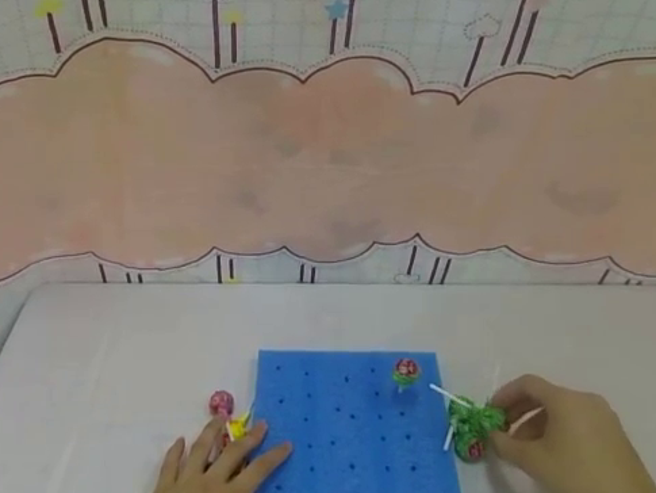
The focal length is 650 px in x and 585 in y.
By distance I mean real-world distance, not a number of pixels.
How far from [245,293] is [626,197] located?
1.512 ft

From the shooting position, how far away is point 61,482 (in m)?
0.642

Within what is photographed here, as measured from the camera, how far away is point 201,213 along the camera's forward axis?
73.9cm

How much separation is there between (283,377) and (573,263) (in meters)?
0.380

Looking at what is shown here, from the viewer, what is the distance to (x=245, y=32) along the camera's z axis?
0.546 meters

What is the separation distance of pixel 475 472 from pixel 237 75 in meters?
0.467

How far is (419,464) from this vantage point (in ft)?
2.145

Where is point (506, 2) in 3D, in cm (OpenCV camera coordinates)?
(15.2, -22.6, 53.1)

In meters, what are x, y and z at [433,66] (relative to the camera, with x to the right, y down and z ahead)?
(0.097, -0.181, 0.583)

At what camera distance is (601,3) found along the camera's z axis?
53.9cm

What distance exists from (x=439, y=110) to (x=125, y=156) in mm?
327

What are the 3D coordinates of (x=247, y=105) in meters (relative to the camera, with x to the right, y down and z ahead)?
(-0.079, -0.151, 0.614)

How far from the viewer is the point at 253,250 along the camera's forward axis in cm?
79.7

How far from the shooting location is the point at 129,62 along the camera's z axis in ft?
1.865

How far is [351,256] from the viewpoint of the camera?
0.806 m

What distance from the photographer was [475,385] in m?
0.700
